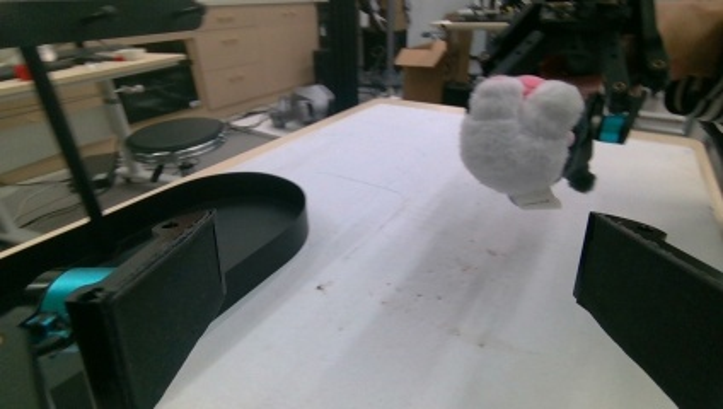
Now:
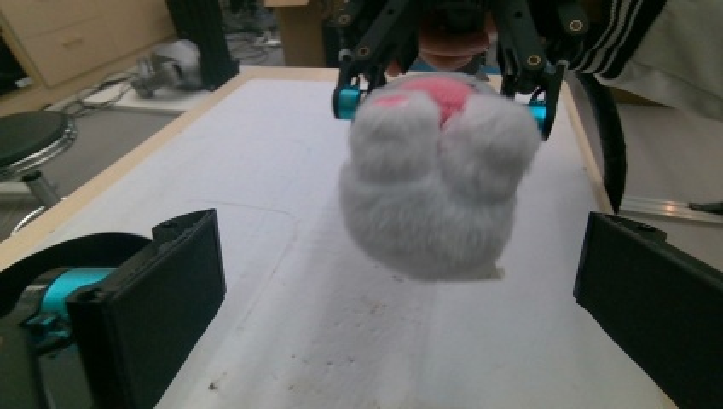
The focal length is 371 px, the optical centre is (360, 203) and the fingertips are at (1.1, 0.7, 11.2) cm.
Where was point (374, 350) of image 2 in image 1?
[461, 295]
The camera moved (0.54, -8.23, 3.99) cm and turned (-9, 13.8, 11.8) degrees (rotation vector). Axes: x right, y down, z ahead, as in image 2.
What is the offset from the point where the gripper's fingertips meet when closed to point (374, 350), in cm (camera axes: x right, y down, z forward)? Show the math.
In image 1: (461, 295)
Lens distortion: small
Corrected for the turn = (461, 295) rotated by (9, -13.8, -11.8) degrees = (378, 221)
Disparity in y = 221 - 350 = -129 px
Pixels from centre = 221 - 203 = 18 px
Depth = (focal length × move down - pixels from centre × move ahead) / disparity = (371 × (-8.23) - 18 × 3.99) / (-129) = (-3053.33 - 71.82) / (-129) = -3125.15 / (-129) = 24.2 cm
Right of the camera = (x - centre x) × depth / focal length = (374 - 360) × 24.2 / 371 = 0.9 cm
Down from the camera = (y - centre y) × depth / focal length = (350 - 203) × 24.2 / 371 = 9.6 cm
Offset = (right, down, depth) - fingertips = (0.9, 9.6, 24.2) - (1.1, 0.7, 11.2) = (-0.2, 8.9, 13.0) cm
Between the fingers? no
